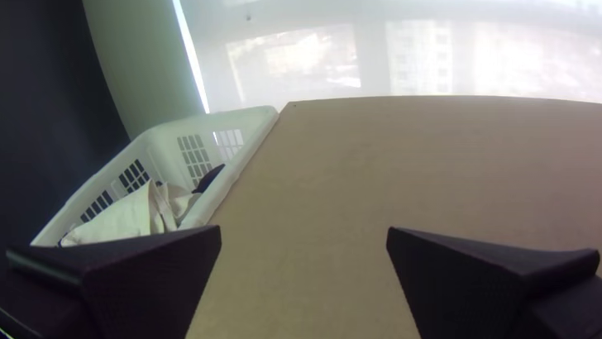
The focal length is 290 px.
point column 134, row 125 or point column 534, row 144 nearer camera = Point column 534, row 144
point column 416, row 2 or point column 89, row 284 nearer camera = Point column 89, row 284
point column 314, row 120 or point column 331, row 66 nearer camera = Point column 314, row 120
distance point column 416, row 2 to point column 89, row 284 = 771 millimetres
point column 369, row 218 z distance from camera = 282 millimetres
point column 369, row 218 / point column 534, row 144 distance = 285 millimetres
